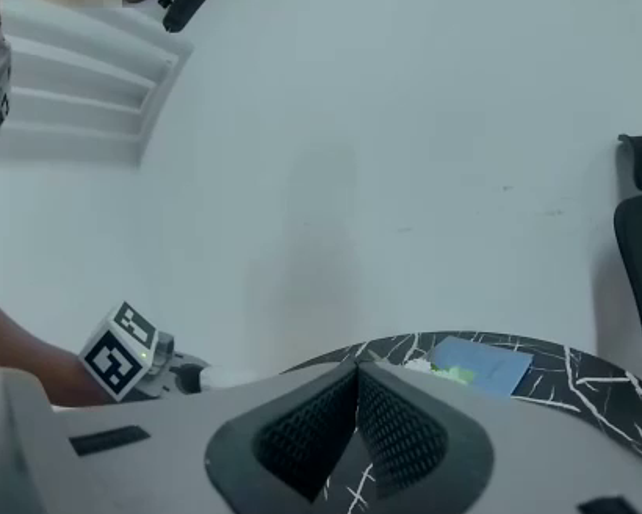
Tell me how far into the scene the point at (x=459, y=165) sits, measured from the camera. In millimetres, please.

Depth: 500 millimetres.

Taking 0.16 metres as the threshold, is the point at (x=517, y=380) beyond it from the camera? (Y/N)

Y

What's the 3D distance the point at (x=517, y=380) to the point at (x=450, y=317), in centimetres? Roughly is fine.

Close to 27 centimetres.

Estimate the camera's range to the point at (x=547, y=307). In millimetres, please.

Roughly 454 millimetres.

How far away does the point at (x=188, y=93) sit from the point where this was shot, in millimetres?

Roughly 873 millimetres.

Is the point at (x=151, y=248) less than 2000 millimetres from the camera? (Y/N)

Y

